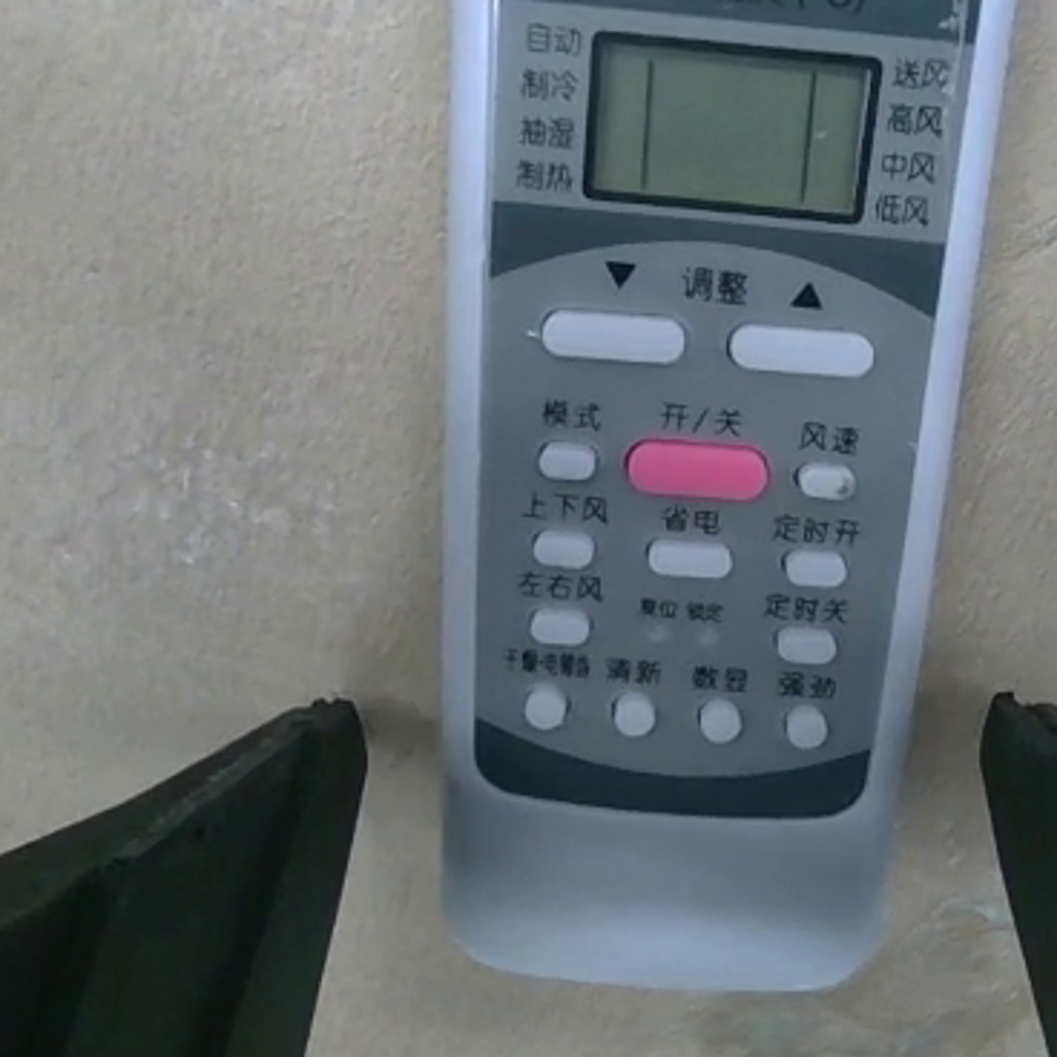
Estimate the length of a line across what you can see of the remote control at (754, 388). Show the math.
Actual size ≈ 5.2 cm
Opposite edges: (450, 374), (955, 398)
Size in pixels = √((955 − 450)² + (398 − 374)²) = 506 px
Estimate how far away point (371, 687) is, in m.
0.158
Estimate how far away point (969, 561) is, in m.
0.152
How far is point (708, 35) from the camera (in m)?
0.118
